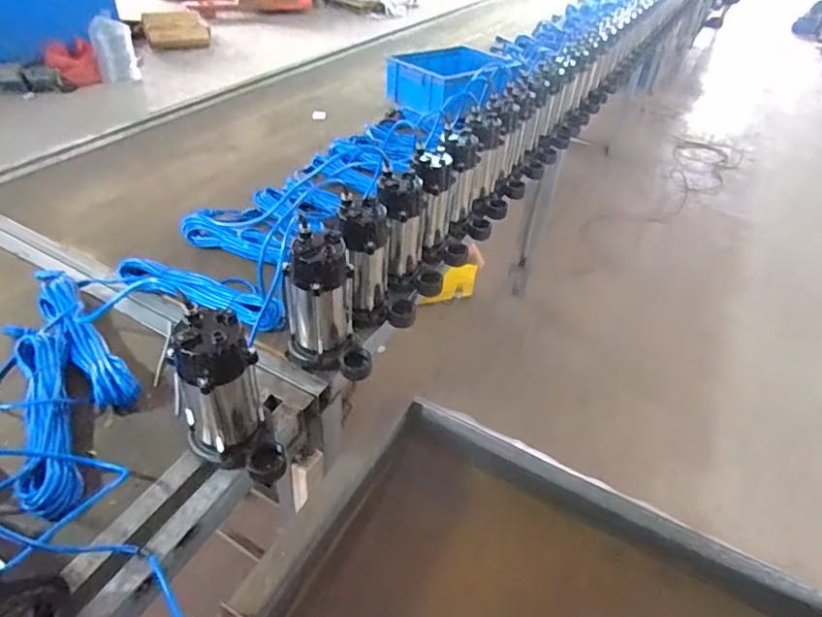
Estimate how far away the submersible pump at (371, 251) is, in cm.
104.1
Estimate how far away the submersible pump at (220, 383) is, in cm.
76.4
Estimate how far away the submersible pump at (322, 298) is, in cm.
92.4
